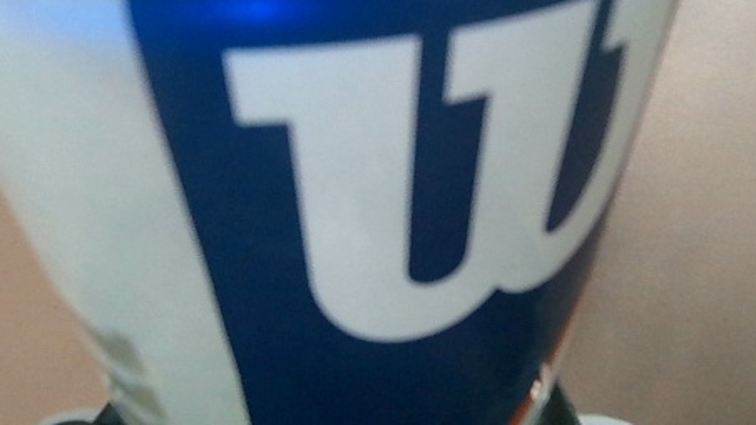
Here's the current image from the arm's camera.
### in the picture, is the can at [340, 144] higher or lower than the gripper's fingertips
Higher

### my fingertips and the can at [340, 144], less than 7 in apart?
Yes

